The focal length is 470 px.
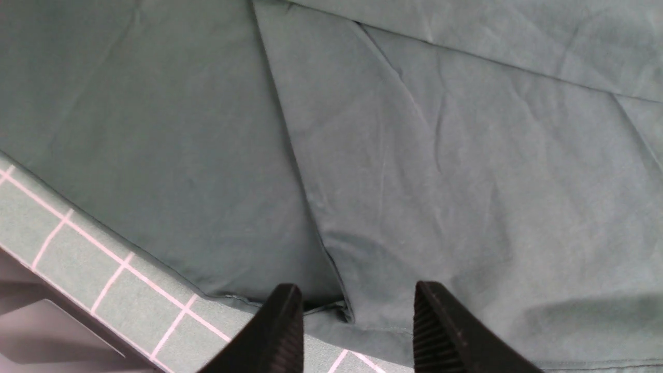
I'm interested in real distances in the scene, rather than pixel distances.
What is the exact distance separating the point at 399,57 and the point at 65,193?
225 millimetres

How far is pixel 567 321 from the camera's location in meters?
0.284

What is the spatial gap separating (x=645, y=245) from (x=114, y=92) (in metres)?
0.334

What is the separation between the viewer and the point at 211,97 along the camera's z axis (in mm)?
290

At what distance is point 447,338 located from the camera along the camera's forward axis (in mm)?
87

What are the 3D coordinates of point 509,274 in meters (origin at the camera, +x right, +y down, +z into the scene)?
(0.102, 0.048, 0.284)

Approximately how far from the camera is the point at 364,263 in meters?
0.289

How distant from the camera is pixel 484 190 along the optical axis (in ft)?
0.927

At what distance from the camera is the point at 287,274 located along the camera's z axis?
11.48 inches

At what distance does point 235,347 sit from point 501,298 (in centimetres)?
23.5

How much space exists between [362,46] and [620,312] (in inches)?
8.73

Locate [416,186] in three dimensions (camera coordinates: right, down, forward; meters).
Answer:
(0.045, -0.005, 0.285)

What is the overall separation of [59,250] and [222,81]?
0.490 ft

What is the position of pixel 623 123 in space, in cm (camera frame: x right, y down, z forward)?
(16.5, -4.2, 27.5)

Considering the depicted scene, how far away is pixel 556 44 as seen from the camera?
0.275m

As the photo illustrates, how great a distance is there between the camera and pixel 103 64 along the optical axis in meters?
0.293

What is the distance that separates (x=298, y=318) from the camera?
0.111 m

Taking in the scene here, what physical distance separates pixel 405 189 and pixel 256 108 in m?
0.104
